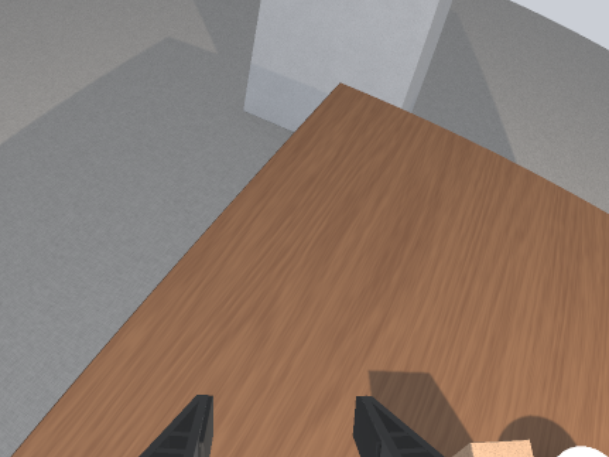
Operator: The spot at [238, 19] nearer to the lens than the spot at [16, 360]?
Robot: Nope.
Operator: Depth comparison between the spot at [229, 224] and the spot at [88, 129]: which is farther?
Robot: The spot at [88, 129].
Operator: I'd like the distance from the camera to the spot at [322, 229]. Give it in m.
Robot: 0.677 m.
